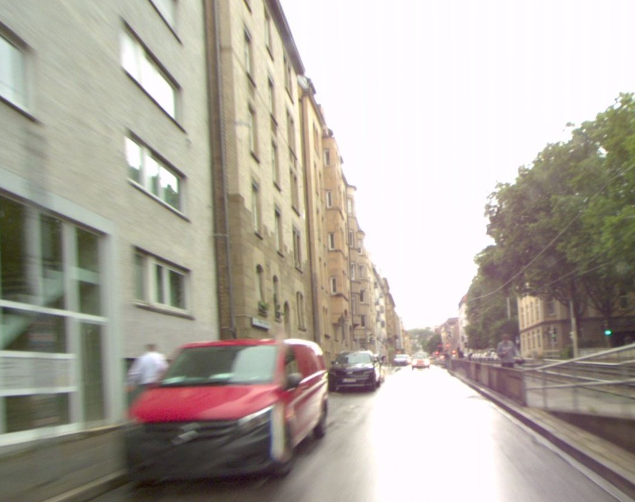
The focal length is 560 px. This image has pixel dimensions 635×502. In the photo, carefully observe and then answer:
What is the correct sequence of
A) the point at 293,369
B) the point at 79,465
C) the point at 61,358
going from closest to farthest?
the point at 293,369
the point at 79,465
the point at 61,358

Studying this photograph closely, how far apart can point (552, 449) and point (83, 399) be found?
8773 millimetres

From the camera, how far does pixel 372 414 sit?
565 inches

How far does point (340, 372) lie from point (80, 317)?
11.1m

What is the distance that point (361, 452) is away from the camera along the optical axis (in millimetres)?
9053

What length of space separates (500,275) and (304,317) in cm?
3393

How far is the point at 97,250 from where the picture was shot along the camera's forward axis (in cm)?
1324

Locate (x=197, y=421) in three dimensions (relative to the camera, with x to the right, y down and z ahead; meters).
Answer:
(-1.31, 1.96, 6.67)

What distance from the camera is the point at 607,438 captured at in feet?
21.4

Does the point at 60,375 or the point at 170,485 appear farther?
the point at 60,375

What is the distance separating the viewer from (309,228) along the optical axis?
39007 millimetres

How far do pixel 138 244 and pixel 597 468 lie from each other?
11.6 metres

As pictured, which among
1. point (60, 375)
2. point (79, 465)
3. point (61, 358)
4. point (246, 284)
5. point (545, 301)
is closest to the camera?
point (79, 465)

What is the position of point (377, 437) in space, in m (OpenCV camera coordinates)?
(1.15, 3.57, 10.43)

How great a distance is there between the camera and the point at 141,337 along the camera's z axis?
14173 mm

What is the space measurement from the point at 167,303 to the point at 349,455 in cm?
838

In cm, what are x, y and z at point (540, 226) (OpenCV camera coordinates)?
(1950, -249, 4656)

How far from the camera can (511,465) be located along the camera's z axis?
7.67 metres

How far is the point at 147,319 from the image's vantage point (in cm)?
1454

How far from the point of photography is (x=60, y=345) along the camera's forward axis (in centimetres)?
1307

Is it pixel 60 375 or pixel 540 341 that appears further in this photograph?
pixel 540 341

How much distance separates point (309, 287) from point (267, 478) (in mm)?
27999

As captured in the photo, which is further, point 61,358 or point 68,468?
point 61,358
